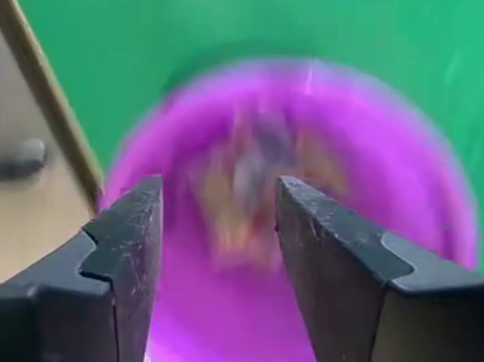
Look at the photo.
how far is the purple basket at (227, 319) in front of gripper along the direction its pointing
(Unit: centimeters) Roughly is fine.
9 centimeters
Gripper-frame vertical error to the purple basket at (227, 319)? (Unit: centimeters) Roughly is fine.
down by 13 centimeters
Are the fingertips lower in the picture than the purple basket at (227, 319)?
no
